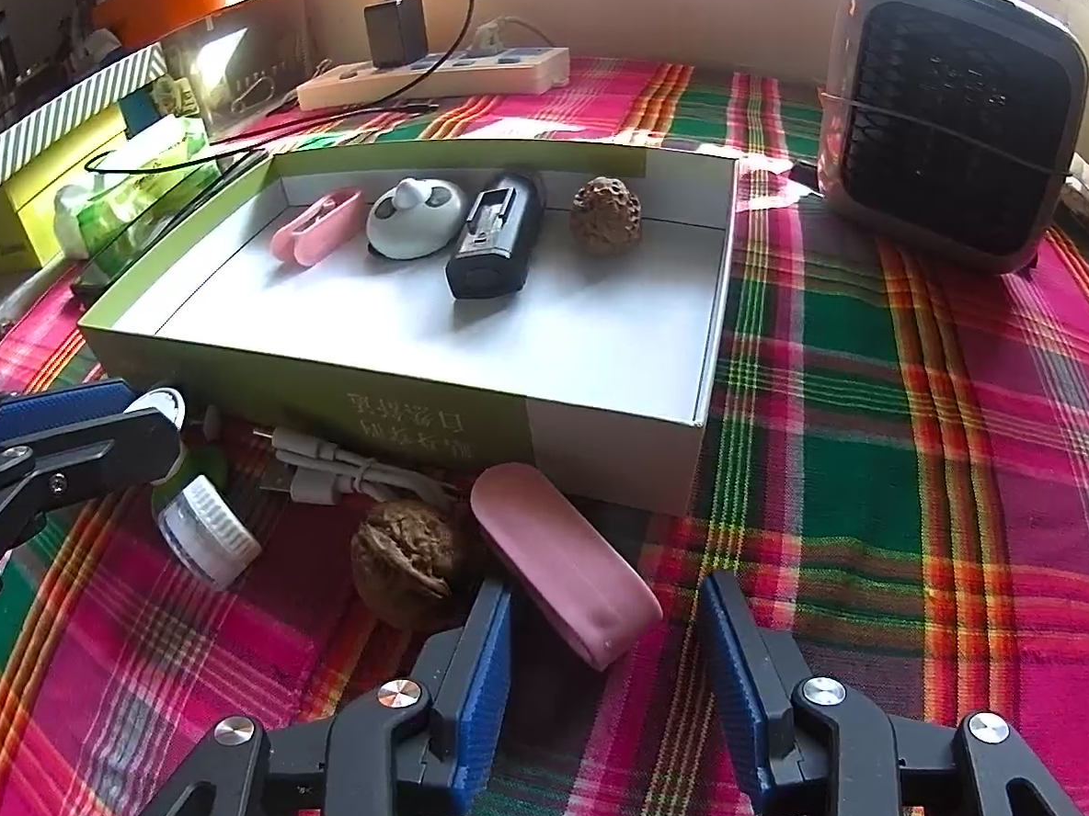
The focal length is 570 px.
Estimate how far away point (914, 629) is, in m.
0.120
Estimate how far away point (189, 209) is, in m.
0.263
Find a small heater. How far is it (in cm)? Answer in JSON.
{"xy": [953, 102], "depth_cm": 16.5}
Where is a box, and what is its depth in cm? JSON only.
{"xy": [585, 376], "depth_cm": 17.2}
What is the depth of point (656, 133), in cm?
30.4
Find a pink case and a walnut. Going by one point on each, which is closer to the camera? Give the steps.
Pink case: at (585, 587), depth ≈ 10.8 cm
Walnut: at (605, 209), depth ≈ 19.3 cm
Compare the depths: 10.8 < 19.3
Answer: pink case
